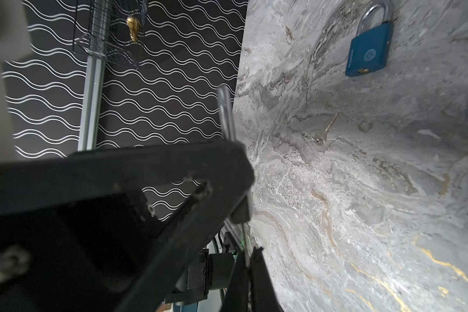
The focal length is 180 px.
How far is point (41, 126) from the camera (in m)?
0.47
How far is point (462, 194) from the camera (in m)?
0.12
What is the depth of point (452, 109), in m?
0.12
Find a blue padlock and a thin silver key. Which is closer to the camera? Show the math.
Blue padlock: at (370, 42), depth ≈ 17.0 cm
Thin silver key: at (320, 137), depth ≈ 23.1 cm
Depths: 17.0 < 23.1
Closer to the camera: blue padlock
